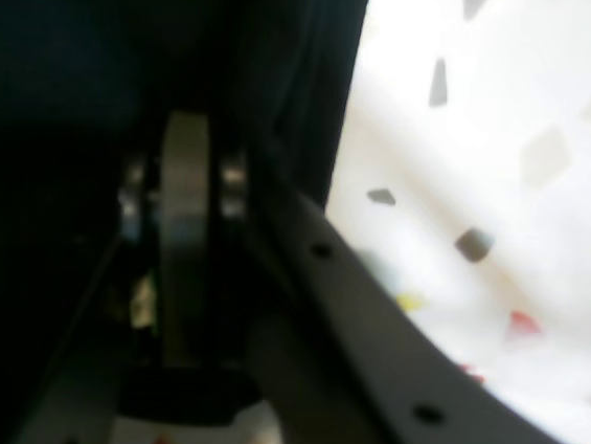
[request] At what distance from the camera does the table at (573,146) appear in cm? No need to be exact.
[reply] 11 cm
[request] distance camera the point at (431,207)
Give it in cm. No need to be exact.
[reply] 12 cm
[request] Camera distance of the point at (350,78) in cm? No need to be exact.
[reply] 11 cm
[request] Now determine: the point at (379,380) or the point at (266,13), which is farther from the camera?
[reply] the point at (266,13)
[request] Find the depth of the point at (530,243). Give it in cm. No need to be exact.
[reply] 12 cm
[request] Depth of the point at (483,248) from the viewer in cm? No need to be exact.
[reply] 12 cm
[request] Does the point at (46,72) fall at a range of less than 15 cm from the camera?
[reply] yes
